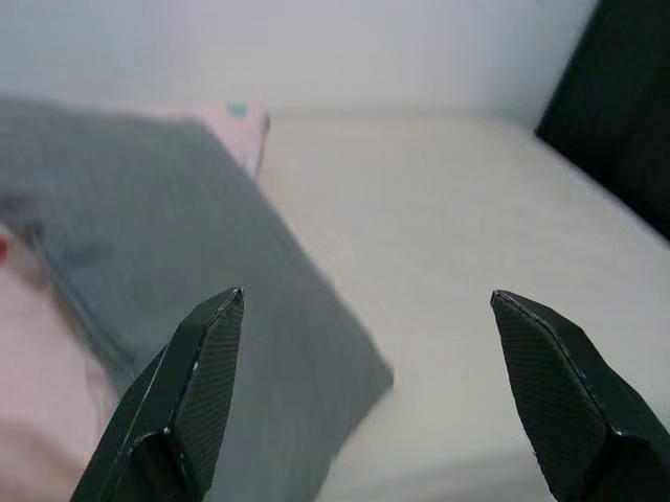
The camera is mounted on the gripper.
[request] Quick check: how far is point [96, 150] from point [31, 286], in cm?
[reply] 14.2 cm
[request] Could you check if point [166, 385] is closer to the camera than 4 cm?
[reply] no
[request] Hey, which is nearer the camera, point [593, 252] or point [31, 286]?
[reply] point [31, 286]
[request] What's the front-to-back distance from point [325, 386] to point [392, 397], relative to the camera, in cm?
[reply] 13.4 cm
